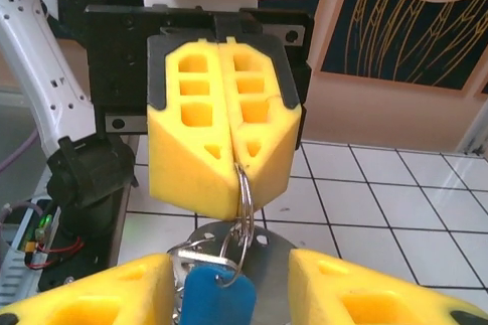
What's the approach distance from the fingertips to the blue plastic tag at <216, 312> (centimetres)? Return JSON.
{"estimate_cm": 0.7}

